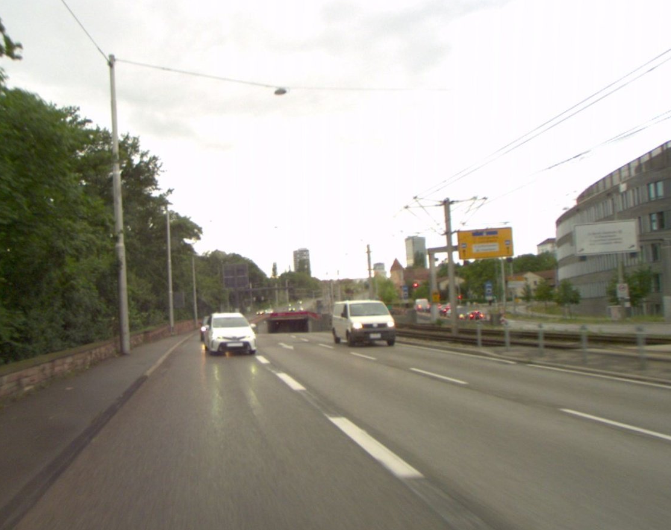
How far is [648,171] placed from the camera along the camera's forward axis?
81815mm

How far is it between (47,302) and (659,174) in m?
78.5

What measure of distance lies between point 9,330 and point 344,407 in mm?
7637

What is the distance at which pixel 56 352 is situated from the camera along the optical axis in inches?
508

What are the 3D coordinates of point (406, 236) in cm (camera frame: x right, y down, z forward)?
(355, -145, 3354)

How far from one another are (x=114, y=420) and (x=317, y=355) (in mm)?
13694

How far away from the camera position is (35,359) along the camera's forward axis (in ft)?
39.0

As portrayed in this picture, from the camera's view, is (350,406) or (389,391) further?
(389,391)

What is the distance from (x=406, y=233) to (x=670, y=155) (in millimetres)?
60455

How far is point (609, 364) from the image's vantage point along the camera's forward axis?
50.9 ft

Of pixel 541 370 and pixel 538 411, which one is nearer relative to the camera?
pixel 538 411

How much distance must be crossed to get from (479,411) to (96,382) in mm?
8366

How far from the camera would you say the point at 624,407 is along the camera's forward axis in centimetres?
1018

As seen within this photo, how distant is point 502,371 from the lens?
1568 cm

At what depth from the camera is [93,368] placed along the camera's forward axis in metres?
15.1

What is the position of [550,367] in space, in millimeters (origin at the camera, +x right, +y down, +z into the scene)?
(5293, 2748, 15937)

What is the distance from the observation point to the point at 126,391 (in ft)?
35.1

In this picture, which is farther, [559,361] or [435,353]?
[435,353]

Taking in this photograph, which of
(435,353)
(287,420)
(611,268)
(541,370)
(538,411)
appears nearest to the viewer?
(287,420)

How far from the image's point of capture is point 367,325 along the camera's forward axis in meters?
24.3

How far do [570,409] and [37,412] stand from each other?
8.85m

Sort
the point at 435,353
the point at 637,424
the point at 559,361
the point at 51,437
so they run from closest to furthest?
the point at 51,437 → the point at 637,424 → the point at 559,361 → the point at 435,353

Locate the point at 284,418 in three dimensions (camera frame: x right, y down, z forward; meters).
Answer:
(-0.87, 2.46, 8.64)
